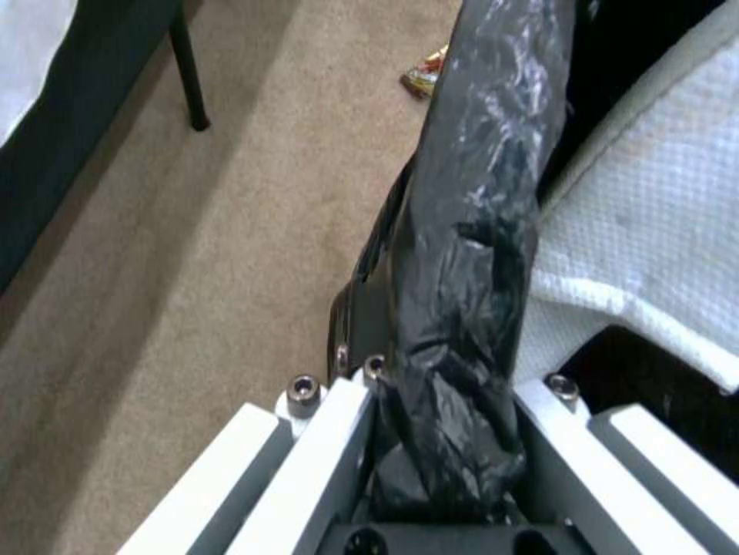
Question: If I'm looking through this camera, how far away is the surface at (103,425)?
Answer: 450 millimeters

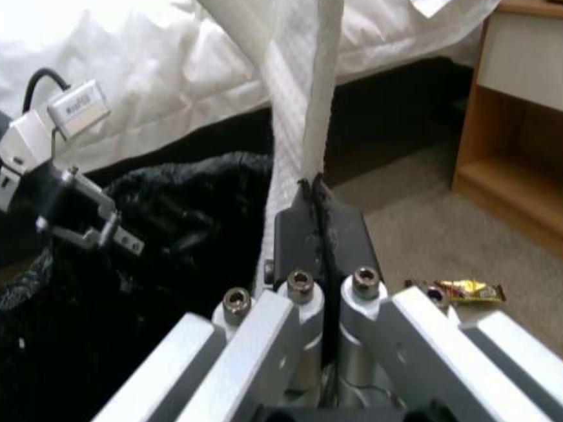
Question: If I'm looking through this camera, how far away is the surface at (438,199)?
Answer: 1013 millimeters

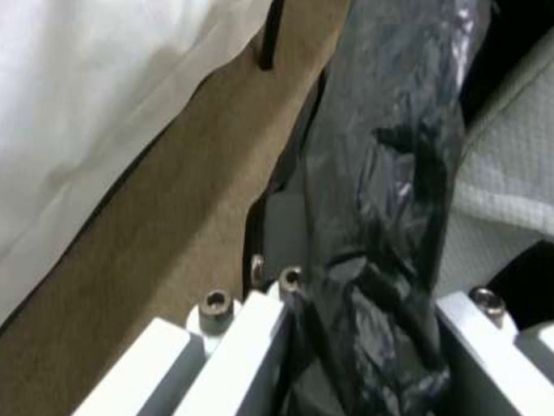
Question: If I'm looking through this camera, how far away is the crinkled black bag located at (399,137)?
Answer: 73 millimeters

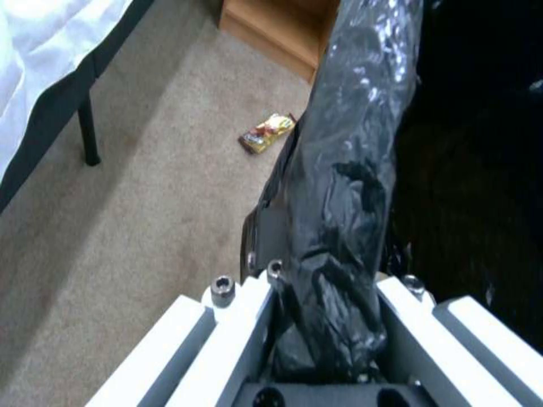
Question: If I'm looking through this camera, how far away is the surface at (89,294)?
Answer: 517 millimeters

